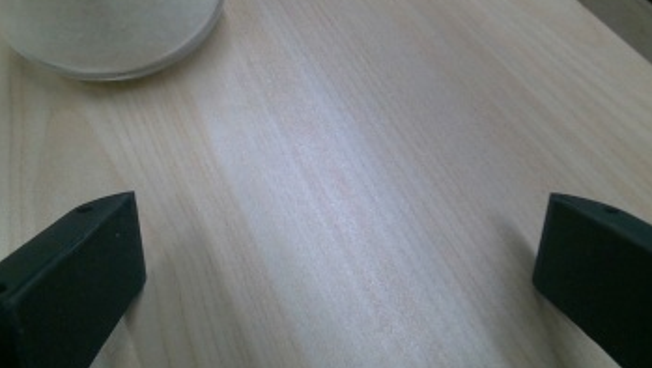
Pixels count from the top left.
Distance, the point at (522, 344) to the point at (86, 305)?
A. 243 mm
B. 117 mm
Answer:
B
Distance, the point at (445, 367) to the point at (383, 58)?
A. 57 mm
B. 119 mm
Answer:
B
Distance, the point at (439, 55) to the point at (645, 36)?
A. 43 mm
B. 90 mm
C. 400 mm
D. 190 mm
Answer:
B
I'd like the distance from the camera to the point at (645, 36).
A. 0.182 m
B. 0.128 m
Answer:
A
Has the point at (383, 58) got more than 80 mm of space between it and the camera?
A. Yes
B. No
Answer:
A
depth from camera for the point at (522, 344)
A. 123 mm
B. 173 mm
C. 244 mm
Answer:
A
